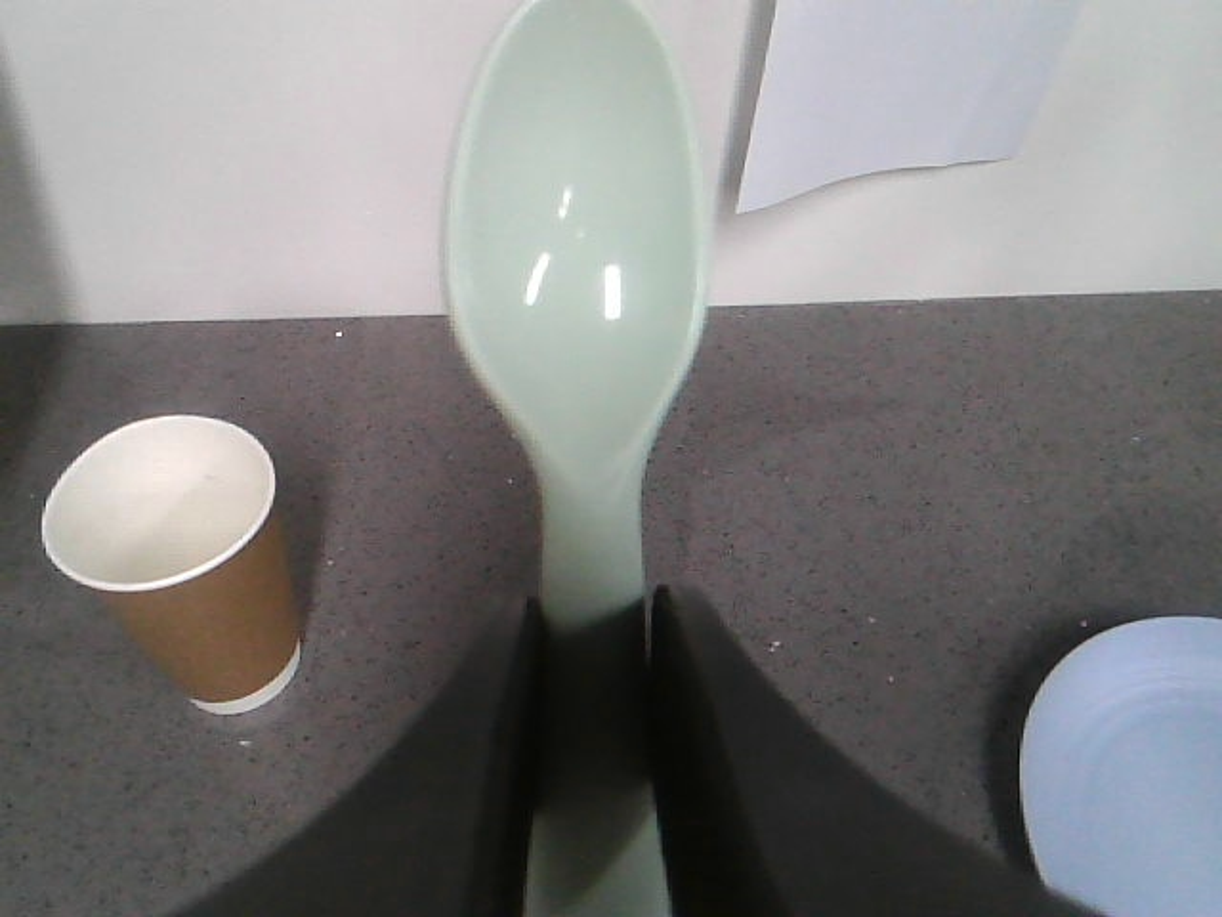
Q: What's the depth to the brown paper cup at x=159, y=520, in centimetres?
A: 42.4 centimetres
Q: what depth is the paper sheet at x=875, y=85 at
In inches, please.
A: 20.7 inches
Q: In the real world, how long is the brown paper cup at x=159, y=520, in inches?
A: 5.2 inches
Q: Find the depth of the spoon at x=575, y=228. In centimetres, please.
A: 14.3 centimetres
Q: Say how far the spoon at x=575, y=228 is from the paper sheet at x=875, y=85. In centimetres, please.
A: 44.3 centimetres
